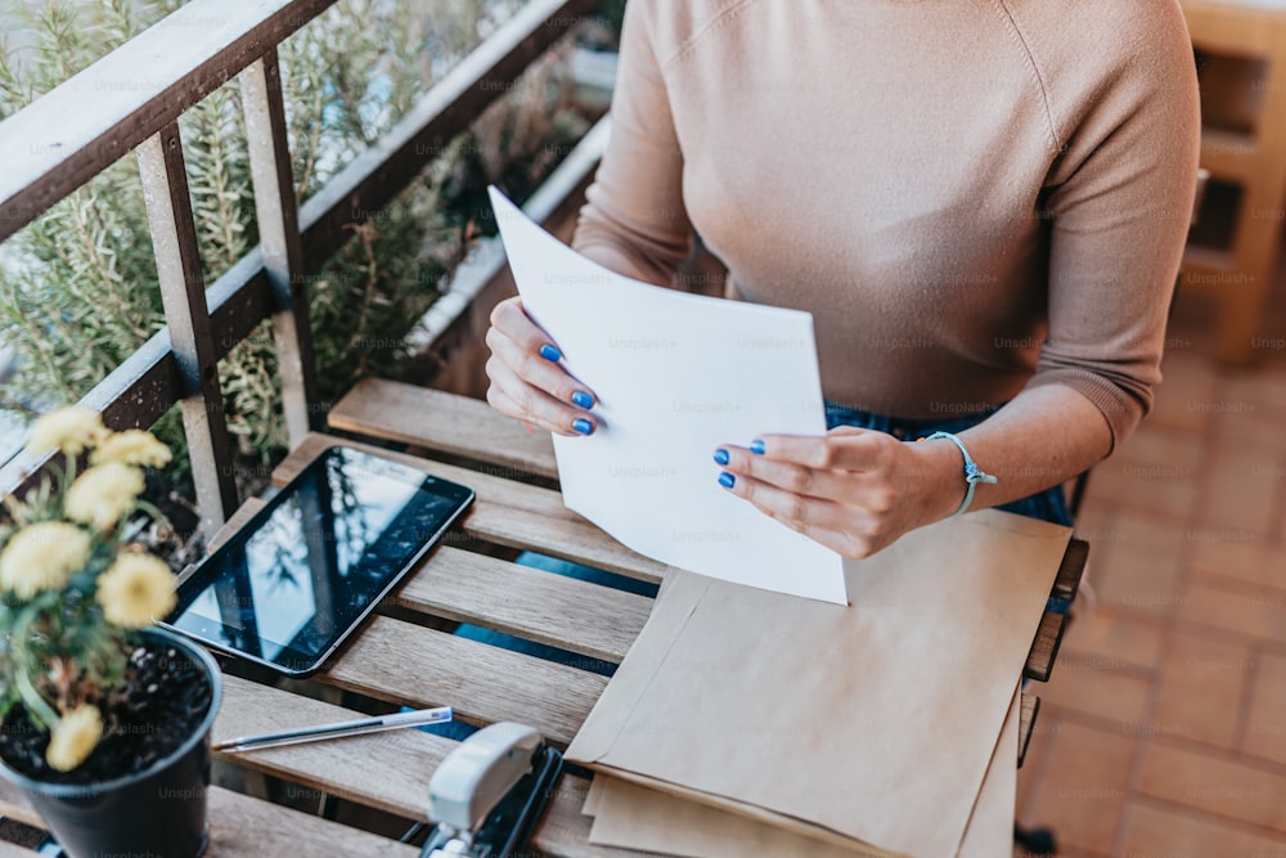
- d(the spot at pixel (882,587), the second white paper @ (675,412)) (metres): 0.2
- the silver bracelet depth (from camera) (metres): 1.3
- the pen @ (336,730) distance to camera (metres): 1.2
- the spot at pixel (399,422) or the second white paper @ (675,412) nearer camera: second white paper @ (675,412)
